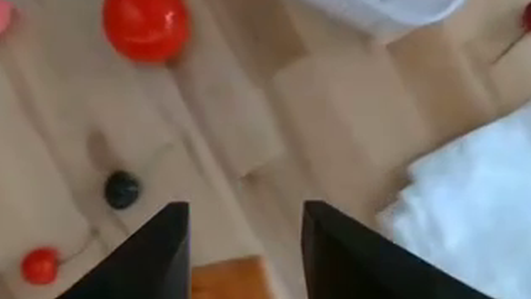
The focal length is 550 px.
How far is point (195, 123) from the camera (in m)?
0.361
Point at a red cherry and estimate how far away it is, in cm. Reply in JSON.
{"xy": [41, 264], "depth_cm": 34.9}
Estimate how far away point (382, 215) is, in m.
0.347
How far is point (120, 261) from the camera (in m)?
0.077
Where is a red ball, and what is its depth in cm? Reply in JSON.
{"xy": [145, 10], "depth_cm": 32.4}
